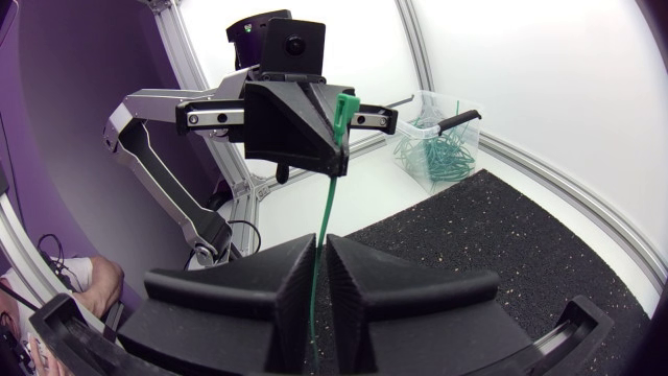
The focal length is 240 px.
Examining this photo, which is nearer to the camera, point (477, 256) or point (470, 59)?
point (477, 256)

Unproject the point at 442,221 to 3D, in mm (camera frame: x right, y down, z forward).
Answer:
(229, 88, 414)

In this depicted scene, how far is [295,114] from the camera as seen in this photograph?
0.105m

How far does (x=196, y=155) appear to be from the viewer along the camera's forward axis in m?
1.980

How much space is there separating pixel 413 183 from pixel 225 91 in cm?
48.8

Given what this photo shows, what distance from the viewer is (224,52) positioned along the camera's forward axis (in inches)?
24.09

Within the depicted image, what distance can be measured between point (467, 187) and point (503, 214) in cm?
12.0

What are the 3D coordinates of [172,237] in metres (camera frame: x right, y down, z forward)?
(-1.123, 0.455, 1.462)

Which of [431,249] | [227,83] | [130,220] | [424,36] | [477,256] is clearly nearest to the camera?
[227,83]

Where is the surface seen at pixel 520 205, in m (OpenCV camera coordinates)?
(0.394, 0.058, 0.353)

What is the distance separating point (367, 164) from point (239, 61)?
1.861 feet

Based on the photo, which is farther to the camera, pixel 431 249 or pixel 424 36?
pixel 424 36

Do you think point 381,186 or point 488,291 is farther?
point 381,186

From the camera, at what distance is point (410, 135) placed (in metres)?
0.438

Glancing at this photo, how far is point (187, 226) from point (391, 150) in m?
0.549

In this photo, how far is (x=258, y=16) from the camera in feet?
0.602

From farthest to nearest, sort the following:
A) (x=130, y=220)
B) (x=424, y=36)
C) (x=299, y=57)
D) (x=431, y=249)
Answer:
(x=130, y=220), (x=424, y=36), (x=431, y=249), (x=299, y=57)

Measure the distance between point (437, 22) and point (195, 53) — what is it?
2.456ft

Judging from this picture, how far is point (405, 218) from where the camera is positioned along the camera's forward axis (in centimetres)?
46.1

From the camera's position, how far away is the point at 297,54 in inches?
6.32

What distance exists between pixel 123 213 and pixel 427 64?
1.756 m

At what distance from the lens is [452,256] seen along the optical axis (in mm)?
342

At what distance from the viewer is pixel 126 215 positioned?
1.088 meters
